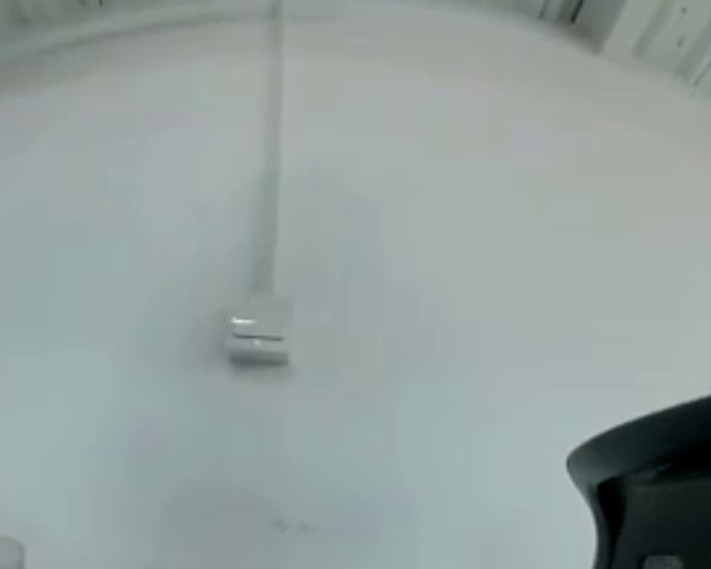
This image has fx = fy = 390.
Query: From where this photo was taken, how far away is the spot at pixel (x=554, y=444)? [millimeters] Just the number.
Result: 557
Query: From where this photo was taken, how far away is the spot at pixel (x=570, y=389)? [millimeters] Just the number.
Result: 610
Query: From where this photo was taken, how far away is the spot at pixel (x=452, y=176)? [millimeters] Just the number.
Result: 791
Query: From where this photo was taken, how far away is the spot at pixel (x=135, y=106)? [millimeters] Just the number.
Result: 785
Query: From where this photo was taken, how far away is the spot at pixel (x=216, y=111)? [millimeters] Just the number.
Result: 794
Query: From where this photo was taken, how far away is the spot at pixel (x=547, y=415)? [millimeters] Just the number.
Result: 577
